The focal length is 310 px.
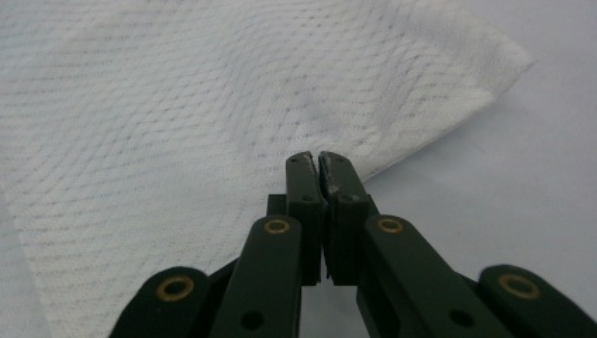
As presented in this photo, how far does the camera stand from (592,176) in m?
0.103

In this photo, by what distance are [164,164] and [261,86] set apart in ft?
0.156

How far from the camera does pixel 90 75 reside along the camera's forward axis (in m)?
0.155

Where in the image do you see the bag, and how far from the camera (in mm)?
(211,106), 126 mm

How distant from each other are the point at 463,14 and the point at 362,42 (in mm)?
36

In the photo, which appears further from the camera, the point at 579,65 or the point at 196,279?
the point at 579,65

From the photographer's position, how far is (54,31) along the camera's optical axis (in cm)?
16.6

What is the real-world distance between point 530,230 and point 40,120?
0.214 meters

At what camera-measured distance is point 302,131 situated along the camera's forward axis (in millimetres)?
109

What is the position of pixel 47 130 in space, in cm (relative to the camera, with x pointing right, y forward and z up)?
(-12.1, 14.7, 1.9)

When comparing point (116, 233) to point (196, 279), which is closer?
point (196, 279)

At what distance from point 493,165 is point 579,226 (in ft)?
0.100

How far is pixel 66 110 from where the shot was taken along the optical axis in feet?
0.489

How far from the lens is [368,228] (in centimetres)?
6.9

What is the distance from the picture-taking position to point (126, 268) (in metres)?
0.100

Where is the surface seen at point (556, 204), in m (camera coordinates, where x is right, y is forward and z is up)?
(0.086, 0.101, -0.012)

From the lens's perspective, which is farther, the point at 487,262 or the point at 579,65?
the point at 579,65

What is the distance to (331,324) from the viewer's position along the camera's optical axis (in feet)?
0.324
